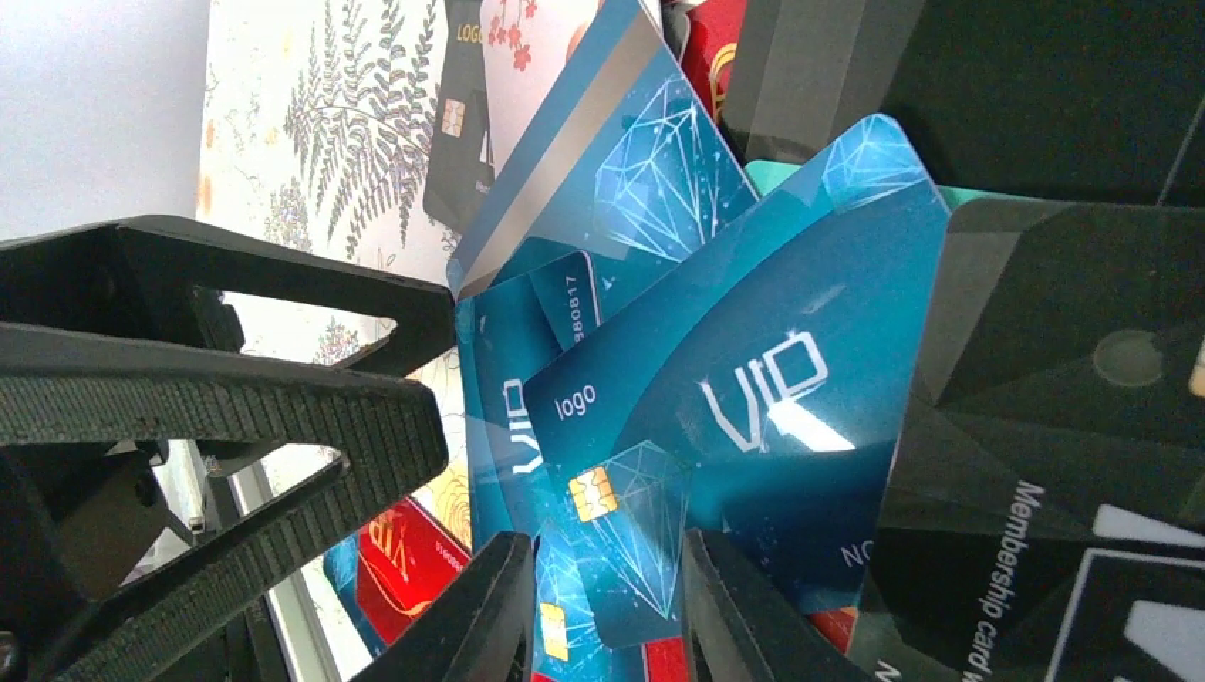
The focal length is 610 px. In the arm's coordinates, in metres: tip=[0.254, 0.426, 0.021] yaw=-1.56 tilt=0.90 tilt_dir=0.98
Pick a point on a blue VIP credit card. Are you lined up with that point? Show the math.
Blue VIP credit card: pixel (716, 411)
Where the gripper would land, going straight down: (661, 549)
Error right in the image ≈ 0.012 m
Error up in the image ≈ 0.024 m
Image right, in the arm's axes = (cos(yaw), sin(yaw)) = (cos(-1.56), sin(-1.56)) = (0.011, -1.000)
Image up, in the arm's axes = (-sin(yaw), cos(yaw)) = (1.000, 0.011)
Move = error right × image right + error up × image up = 0.012 × (0.011, -1.000) + 0.024 × (1.000, 0.011) = (0.024, -0.012) m
New position = tip + move = (0.254, 0.426) + (0.024, -0.012) = (0.278, 0.414) m
Distance to move = √(0.024² + (-0.012)²) = 0.027 m
Lined up (within 0.02 m)? 0.027 ≥ 0.02, so no
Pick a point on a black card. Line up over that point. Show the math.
Black card: pixel (1035, 578)
Where the gripper would land, going straight down: (661, 549)
Error right in the image ≈ 0.052 m
Error up in the image ≈ 0.008 m (measured parallel to the ground, though from here the point appears below the landing spot)
Image right, in the arm's axes = (cos(yaw), sin(yaw)) = (cos(-1.56), sin(-1.56)) = (0.011, -1.000)
Image up, in the arm's axes = (-sin(yaw), cos(yaw)) = (1.000, 0.011)
Move = error right × image right + error up × image up = 0.052 × (0.011, -1.000) + 0.008 × (1.000, 0.011) = (0.009, -0.052) m
New position = tip + move = (0.254, 0.426) + (0.009, -0.052) = (0.263, 0.374) m
Distance to move = √(0.009² + (-0.052)²) = 0.053 m
Lined up already (within 0.02 m)? 0.053 ≥ 0.02, so no
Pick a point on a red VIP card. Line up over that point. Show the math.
Red VIP card: pixel (705, 53)
Where the gripper would land, going straight down: (661, 549)
Error right in the image ≈ 0.010 m
Error up in the image ≈ 0.080 m
Image right, in the arm's axes = (cos(yaw), sin(yaw)) = (cos(-1.56), sin(-1.56)) = (0.011, -1.000)
Image up, in the arm's axes = (-sin(yaw), cos(yaw)) = (1.000, 0.011)
Move = error right × image right + error up × image up = 0.010 × (0.011, -1.000) + 0.080 × (1.000, 0.011) = (0.080, -0.009) m
New position = tip + move = (0.254, 0.426) + (0.080, -0.009) = (0.334, 0.417) m
Distance to move = √(0.080² + (-0.009)²) = 0.081 m
Lined up already (within 0.02 m)? 0.081 ≥ 0.02, so no
